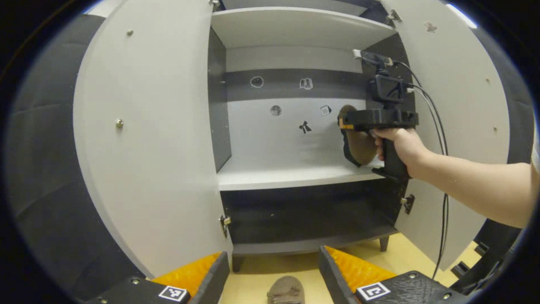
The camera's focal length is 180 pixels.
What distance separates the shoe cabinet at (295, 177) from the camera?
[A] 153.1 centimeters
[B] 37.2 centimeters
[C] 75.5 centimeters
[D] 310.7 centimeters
B
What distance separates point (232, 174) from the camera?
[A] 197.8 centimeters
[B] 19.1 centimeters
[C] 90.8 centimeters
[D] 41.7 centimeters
D
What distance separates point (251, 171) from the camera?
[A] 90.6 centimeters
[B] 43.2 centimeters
B
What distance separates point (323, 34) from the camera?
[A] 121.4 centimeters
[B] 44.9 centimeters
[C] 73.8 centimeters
B
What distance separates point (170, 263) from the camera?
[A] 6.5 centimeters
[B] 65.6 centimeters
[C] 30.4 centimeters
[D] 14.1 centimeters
D
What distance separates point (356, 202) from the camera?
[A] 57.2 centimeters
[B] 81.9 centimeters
A
